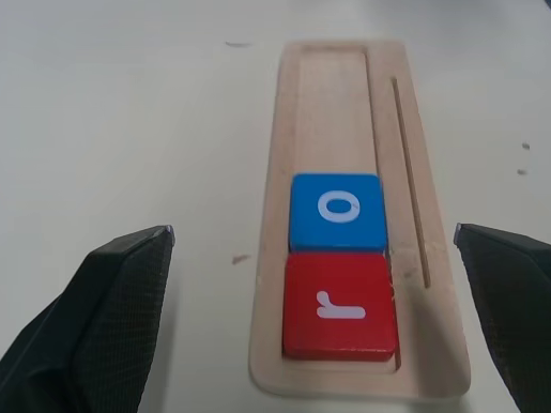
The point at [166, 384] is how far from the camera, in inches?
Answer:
The depth at the point at [166, 384] is 5 inches.
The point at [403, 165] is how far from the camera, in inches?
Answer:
The depth at the point at [403, 165] is 6 inches.
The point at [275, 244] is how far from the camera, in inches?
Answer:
The depth at the point at [275, 244] is 5 inches.
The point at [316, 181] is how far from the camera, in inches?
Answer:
The depth at the point at [316, 181] is 6 inches.
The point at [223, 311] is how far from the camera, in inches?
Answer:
The depth at the point at [223, 311] is 5 inches.
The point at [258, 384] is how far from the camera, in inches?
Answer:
The depth at the point at [258, 384] is 5 inches.
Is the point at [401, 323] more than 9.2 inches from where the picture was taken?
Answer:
No
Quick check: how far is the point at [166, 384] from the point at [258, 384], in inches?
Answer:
Measured in 3D, the distance from the point at [166, 384] to the point at [258, 384] is 1 inch.
